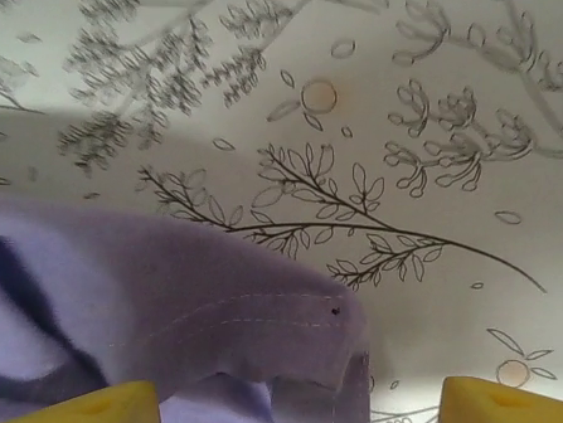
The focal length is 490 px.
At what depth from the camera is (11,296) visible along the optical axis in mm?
118

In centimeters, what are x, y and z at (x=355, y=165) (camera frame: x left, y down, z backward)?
(-1.9, -1.2, -12.8)

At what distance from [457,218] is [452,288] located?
0.061ft

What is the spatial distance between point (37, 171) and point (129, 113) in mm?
29

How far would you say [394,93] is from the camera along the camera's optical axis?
0.417ft

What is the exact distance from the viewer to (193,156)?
0.129 meters

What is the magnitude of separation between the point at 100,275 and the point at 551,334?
0.115 m

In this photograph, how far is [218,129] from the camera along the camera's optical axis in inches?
5.08

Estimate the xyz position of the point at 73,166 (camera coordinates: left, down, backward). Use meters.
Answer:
(0.055, -0.012, -0.131)

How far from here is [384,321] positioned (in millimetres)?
129

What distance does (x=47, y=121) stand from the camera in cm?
13.1

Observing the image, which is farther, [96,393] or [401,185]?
[401,185]

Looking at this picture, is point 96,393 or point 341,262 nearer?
point 96,393

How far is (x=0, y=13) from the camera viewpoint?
13.0 cm

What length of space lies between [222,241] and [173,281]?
15 millimetres

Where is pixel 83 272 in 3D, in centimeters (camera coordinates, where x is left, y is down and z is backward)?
(4.5, 1.4, -11.3)

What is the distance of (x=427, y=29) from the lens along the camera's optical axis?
126mm

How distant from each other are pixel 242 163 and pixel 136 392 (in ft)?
0.210

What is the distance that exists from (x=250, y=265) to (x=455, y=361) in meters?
0.061

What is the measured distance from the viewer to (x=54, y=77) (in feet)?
0.427
